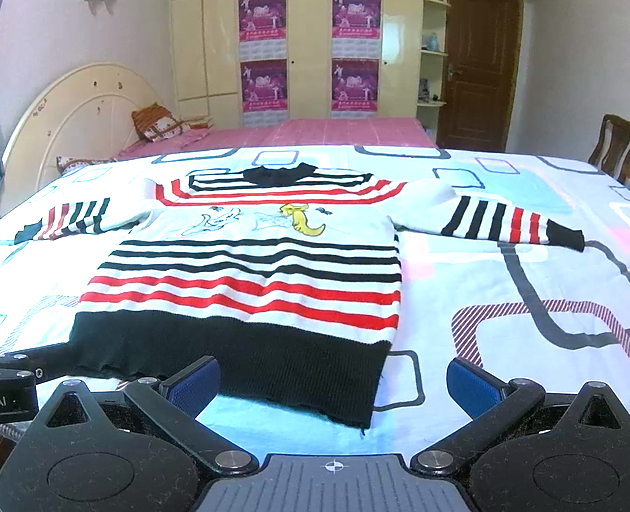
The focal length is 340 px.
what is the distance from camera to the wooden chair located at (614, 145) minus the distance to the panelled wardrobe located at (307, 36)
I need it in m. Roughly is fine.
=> -0.8 m
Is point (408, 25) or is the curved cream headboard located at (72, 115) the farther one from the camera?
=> point (408, 25)
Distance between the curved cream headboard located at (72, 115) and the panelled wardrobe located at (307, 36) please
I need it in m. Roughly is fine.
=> 1.9 m
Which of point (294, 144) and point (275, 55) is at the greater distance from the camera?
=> point (275, 55)
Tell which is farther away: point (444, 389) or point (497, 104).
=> point (497, 104)
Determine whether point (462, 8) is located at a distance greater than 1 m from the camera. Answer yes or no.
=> yes
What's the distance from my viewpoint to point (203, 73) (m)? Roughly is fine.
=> 2.6 m
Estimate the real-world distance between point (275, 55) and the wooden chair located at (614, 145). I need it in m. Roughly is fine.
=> 2.7 m
